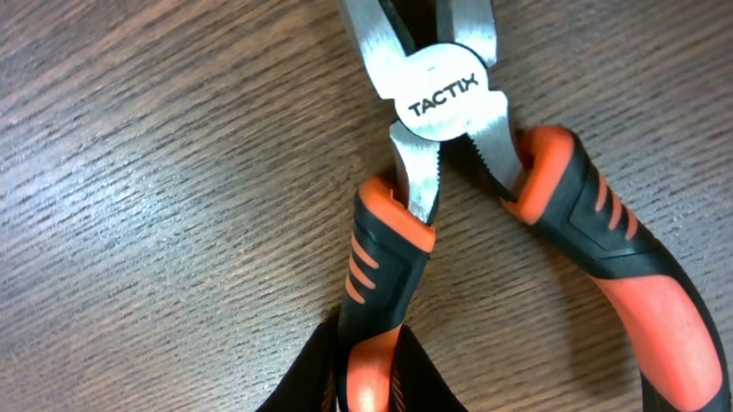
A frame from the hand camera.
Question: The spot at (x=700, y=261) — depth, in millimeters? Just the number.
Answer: 89

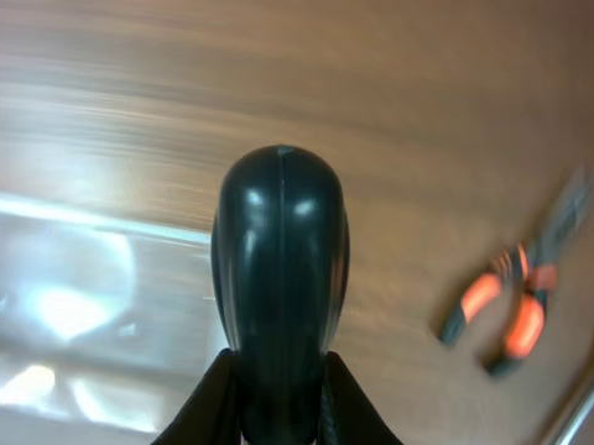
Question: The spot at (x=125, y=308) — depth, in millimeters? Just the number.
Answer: 323

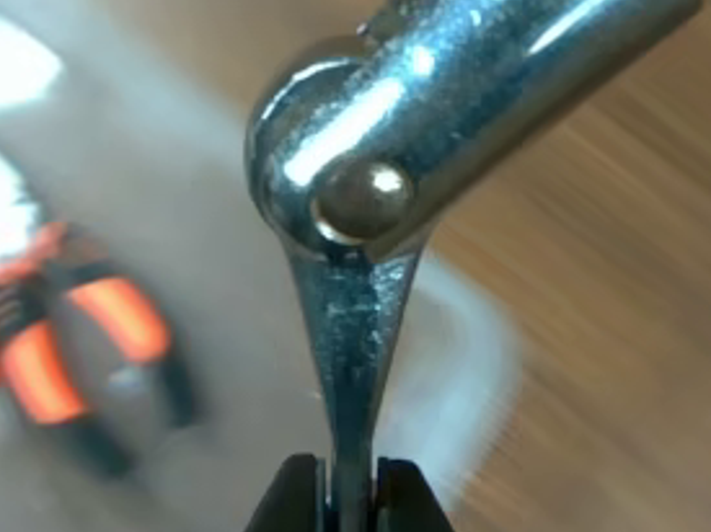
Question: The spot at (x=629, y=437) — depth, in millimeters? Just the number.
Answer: 321

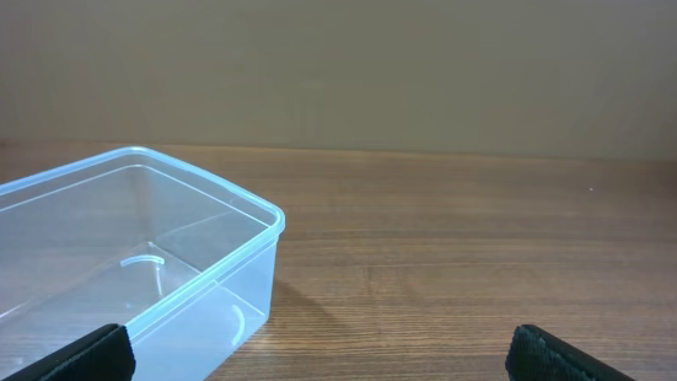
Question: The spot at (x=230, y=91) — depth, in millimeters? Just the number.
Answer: 567

